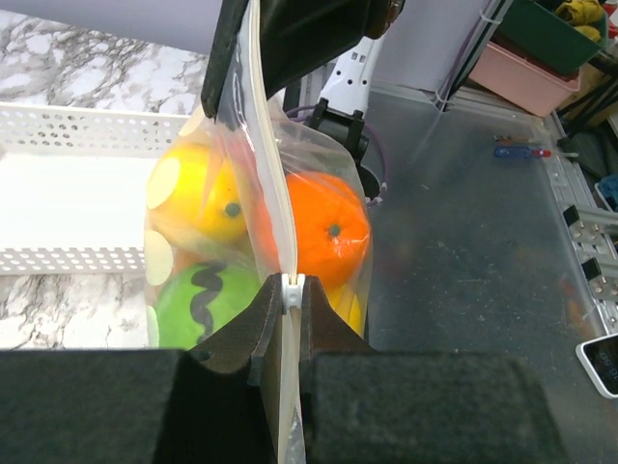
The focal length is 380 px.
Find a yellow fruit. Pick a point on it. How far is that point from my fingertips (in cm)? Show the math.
Where the fingertips would meet: at (294, 284), depth ~ 14.9 cm
Yellow fruit: at (191, 174), depth ~ 18.5 cm
Ahead = object depth - fingertip depth = 18.5 - 14.9 = 3.6 cm
Right of the fingertips ~ -5.2 cm
Down from the fingertips ~ -4.9 cm
Total distance = sqrt(ahead**2 + right**2 + down**2) = sqrt(3.6**2 + (-5.2)**2 + (-4.9)**2) = 8.0 cm
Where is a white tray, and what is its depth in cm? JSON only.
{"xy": [75, 164], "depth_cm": 53.4}
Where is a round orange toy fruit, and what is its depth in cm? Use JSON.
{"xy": [333, 231], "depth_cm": 20.2}
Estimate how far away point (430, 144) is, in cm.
72.2
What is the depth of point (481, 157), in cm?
73.3
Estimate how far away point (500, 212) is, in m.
0.67
